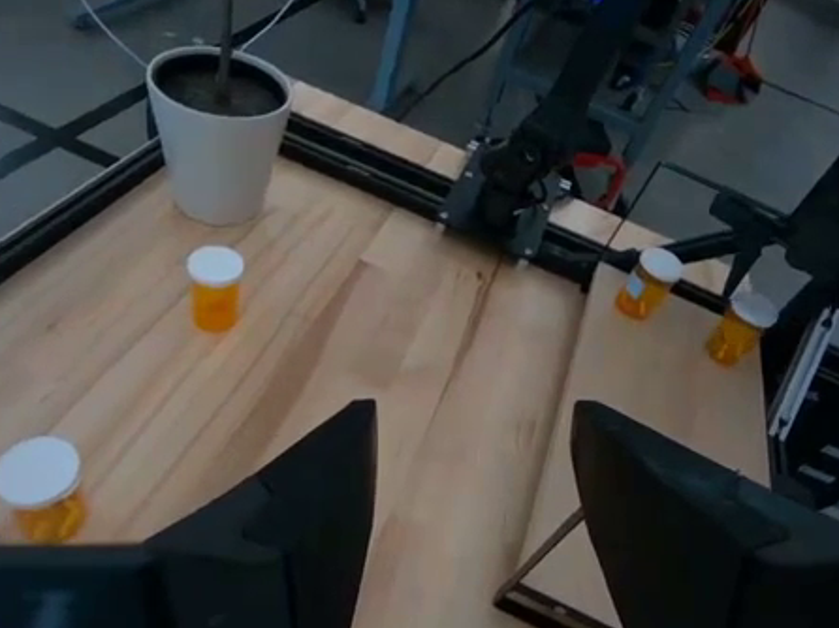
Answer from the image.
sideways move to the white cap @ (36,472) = 24.5 centimetres to the left
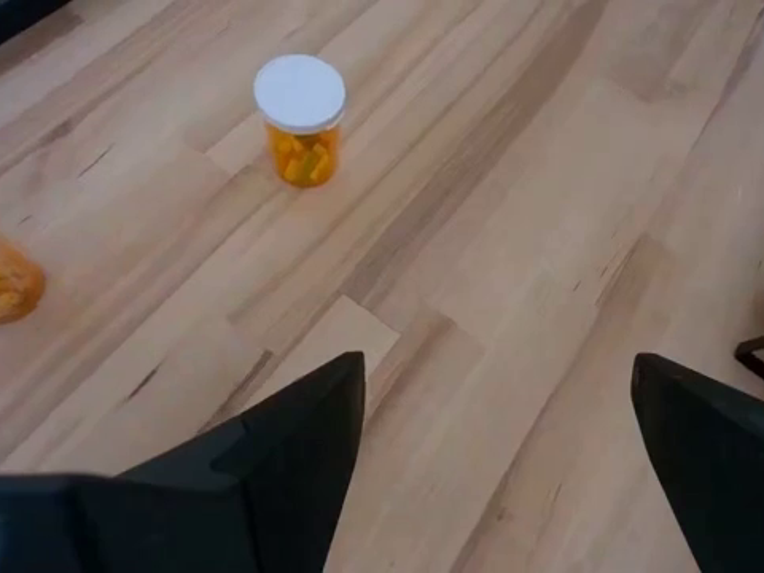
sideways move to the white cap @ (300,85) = 9.3 centimetres to the left
